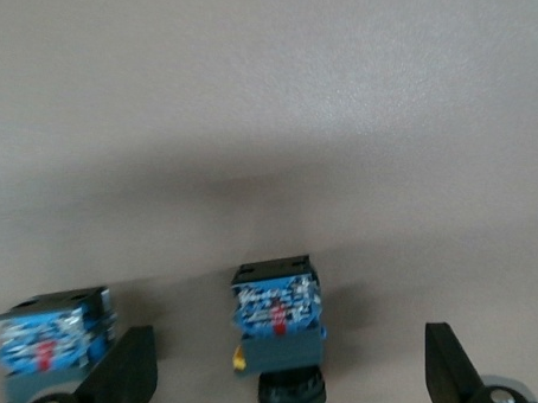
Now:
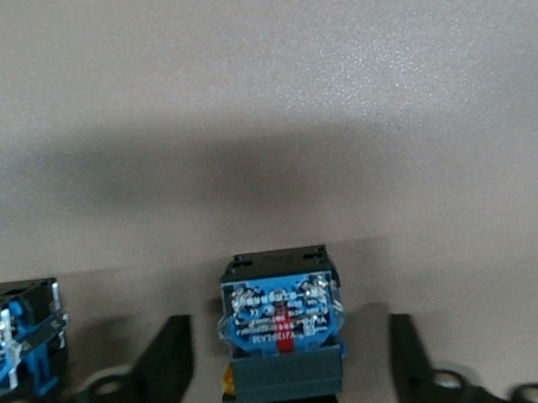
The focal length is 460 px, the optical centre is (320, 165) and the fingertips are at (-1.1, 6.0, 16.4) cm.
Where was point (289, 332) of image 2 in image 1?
[282, 319]
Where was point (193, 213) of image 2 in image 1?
[210, 233]
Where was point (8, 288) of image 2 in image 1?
[73, 295]
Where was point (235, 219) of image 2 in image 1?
[243, 233]
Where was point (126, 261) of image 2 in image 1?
[159, 272]
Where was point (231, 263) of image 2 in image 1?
[238, 271]
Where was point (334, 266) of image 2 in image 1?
[315, 270]
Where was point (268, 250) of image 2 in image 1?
[266, 260]
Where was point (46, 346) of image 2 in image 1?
[102, 337]
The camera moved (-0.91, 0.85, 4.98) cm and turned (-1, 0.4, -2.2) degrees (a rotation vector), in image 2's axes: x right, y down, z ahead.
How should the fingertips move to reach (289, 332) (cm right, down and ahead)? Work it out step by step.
Same point in image 1: (282, 319)
Lens distortion: small
Corrected for the turn = (282, 319) rotated by (1, -0.4, 2.2) degrees = (273, 309)
Parallax in y = 309 - 332 = -23 px
Pixels from centre = 309 - 165 = 144 px
Depth = (focal length * move down - pixels from centre * move ahead) / parallax = (460 * 0.85 - 144 * 4.98) / (-23) = (391 - 717.12) / (-23) = -326.12 / (-23) = 14.2 cm
Right of the camera = (x - centre x) * depth / focal length = (289 - 320) * 14.2 / 460 = -1.0 cm
Down from the camera = (y - centre y) * depth / focal length = (332 - 165) * 14.2 / 460 = 5.2 cm
From the fingertips = (right, down, depth) - fingertips = (-1.0, 5.2, 14.2) - (-1.1, 6.0, 16.4) = (0.1, -0.8, -2.2) cm
If I closed now, would that point be between the fingertips? maybe
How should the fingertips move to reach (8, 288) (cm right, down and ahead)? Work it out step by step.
Same point in image 1: (73, 295)
Lens distortion: small
Corrected for the turn = (73, 295) rotated by (1, -0.4, 2.2) degrees = (65, 277)
Parallax in x = 65 - 8 = 57 px
Pixels from centre = 65 - 320 = -255 px
Depth = (focal length * move right - pixels from centre * move ahead) / parallax = (460 * (-0.91) - (-255) * 4.98) / 57 = (-418.6 - (-1269.9)) / 57 = 851.3 / 57 = 14.9 cm
Right of the camera = (x - centre x) * depth / focal length = (8 - 320) * 14.9 / 460 = -10.1 cm
Down from the camera = (y - centre y) * depth / focal length = (288 - 165) * 14.9 / 460 = 4.0 cm
From the fingertips = (right, down, depth) - fingertips = (-10.1, 4.0, 14.9) - (-1.1, 6.0, 16.4) = (-9.0, -2.0, -1.5) cm
If I closed now, would that point be between the fingertips? no
